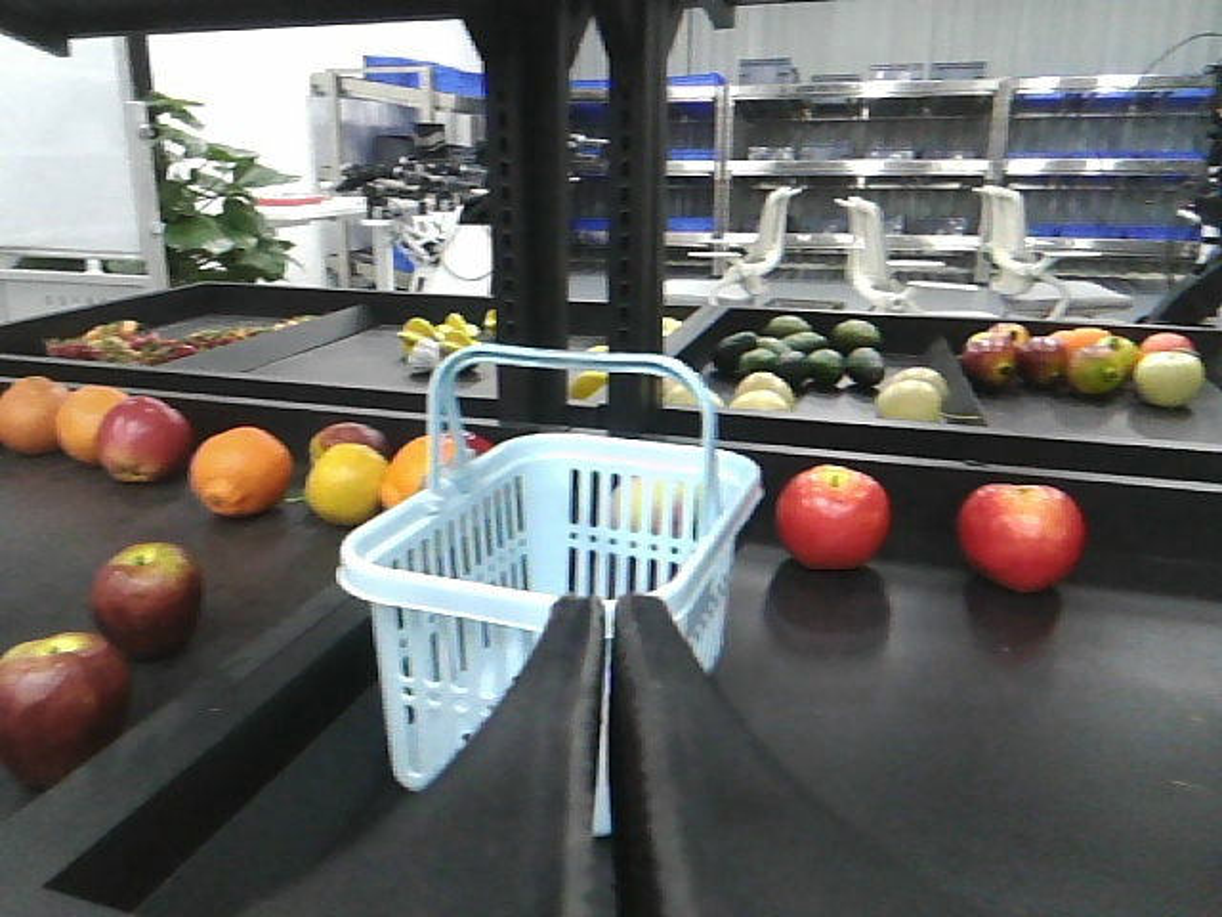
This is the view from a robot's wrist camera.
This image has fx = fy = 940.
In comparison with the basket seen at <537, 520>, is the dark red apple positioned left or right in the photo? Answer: left
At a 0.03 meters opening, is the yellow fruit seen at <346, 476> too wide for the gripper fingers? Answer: yep
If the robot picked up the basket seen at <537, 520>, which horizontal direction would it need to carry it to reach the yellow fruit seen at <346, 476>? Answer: left
